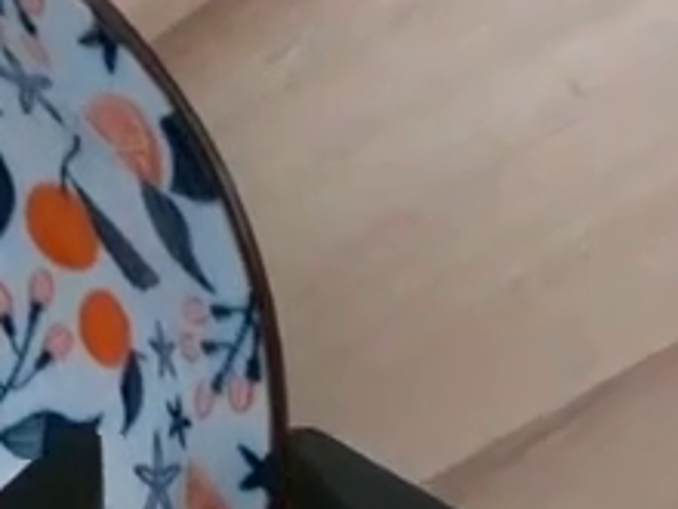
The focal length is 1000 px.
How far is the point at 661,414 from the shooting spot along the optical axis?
164mm

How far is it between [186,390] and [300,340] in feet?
0.153

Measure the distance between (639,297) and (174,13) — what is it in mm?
80

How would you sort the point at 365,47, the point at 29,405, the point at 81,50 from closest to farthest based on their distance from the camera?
the point at 81,50 < the point at 29,405 < the point at 365,47

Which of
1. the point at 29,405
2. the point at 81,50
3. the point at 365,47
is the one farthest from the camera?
the point at 365,47

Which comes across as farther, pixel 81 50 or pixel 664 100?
pixel 664 100

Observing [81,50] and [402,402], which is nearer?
[81,50]

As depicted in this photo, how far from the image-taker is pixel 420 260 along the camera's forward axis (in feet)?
0.508

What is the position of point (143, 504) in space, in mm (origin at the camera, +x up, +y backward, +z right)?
(-29, -111, -22)

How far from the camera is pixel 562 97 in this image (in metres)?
0.155

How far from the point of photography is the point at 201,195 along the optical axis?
10.0 cm

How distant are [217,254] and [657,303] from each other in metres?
0.084

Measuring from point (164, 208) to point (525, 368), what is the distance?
0.074 m

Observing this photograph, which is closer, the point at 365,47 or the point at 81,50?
the point at 81,50

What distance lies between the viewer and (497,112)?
0.504 ft

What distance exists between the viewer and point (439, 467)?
0.523 feet

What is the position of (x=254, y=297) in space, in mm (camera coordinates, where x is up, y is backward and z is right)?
(-4, -99, -9)

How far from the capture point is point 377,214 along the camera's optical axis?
0.153 m

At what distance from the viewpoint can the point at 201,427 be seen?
0.346ft

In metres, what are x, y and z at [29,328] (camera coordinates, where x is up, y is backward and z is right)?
(-0.010, -0.125, -0.040)

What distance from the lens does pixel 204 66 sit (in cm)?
14.6

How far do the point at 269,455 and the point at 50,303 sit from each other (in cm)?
4.2

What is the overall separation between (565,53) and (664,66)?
14mm
